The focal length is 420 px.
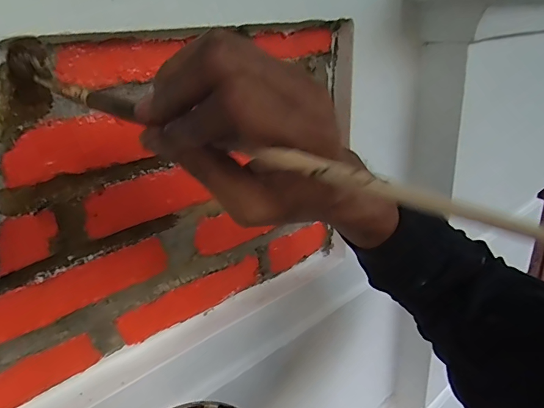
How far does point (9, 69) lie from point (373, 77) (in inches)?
15.25

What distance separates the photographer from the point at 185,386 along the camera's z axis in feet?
1.51

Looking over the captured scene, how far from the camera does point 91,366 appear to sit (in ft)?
1.22

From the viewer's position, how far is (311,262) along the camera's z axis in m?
0.51

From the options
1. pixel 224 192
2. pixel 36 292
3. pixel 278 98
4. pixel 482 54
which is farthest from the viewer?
pixel 482 54

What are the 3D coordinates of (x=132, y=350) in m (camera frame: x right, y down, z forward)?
(-0.128, 0.134, 0.391)

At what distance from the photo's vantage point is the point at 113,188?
33.6 centimetres

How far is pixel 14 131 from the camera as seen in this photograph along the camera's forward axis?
0.918 feet

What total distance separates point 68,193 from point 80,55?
0.10 metres

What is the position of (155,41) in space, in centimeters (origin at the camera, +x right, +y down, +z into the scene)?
(-8.5, -11.9, 31.1)

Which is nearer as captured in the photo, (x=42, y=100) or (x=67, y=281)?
(x=42, y=100)

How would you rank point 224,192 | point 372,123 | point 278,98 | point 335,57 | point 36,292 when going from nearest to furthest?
point 278,98, point 224,192, point 36,292, point 335,57, point 372,123

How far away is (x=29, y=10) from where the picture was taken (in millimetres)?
243

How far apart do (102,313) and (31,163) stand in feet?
0.47

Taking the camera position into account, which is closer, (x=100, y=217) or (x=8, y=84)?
(x=8, y=84)

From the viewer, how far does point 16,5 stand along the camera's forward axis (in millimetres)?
239

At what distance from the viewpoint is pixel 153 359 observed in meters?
0.40

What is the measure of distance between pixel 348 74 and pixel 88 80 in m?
0.24

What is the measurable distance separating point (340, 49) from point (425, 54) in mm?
122

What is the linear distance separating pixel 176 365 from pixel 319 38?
0.38 metres

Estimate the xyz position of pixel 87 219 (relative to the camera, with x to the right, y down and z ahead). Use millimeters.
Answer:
(-141, 12, 329)

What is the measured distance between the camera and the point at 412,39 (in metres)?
0.46

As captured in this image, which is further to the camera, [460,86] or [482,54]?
[482,54]
